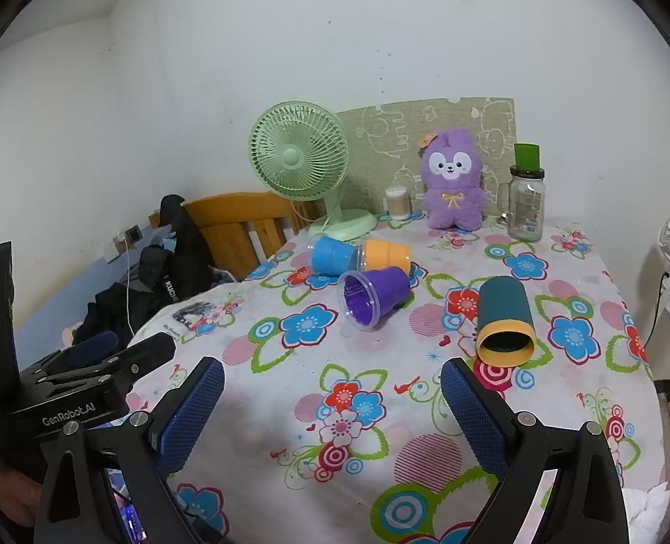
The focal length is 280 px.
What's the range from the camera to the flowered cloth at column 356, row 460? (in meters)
~0.205 meters
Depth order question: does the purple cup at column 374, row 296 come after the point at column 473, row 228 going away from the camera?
no
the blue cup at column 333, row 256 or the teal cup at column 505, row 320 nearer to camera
the teal cup
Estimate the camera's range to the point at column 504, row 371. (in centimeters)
~24.2 centimeters
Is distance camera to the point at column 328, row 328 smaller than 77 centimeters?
yes
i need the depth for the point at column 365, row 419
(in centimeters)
~24.2 centimeters
